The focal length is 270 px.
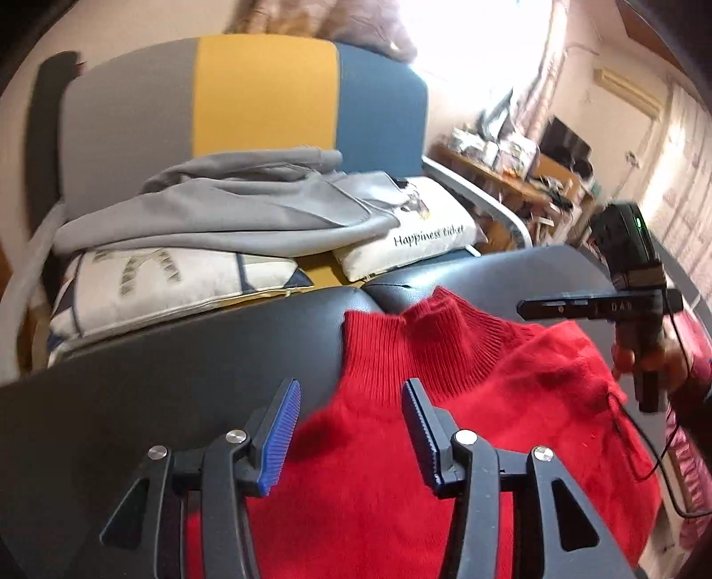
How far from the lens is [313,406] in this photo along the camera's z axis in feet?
0.632

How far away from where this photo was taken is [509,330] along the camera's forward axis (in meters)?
0.254

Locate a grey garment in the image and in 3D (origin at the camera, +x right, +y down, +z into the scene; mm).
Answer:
(249,209), at (-182, -178, 445)

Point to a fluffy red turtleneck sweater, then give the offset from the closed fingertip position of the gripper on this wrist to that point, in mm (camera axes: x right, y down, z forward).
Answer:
(489, 401), offset (113, 40, 63)

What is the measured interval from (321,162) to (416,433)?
2.059ft

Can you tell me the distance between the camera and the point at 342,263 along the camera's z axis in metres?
0.582

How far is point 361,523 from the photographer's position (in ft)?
0.401

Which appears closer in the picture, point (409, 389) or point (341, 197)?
point (409, 389)

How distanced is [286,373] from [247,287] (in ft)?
0.890

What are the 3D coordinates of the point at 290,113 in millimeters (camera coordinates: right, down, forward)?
(-149, -480, 534)

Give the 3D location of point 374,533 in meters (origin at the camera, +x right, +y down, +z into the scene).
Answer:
(0.013, 0.129, 0.118)

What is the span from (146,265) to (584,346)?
2.185ft

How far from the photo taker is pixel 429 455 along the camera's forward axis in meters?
0.073

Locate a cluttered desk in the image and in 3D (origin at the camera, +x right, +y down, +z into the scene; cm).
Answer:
(503, 160), at (74.2, -72.2, 103.6)

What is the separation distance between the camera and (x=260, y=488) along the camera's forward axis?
61 millimetres

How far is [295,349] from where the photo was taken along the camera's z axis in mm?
223

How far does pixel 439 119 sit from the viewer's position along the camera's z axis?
1058mm

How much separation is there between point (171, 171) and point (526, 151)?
1.586 meters

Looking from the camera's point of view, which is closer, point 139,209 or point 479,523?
point 479,523

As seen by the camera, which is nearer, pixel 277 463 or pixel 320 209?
pixel 277 463
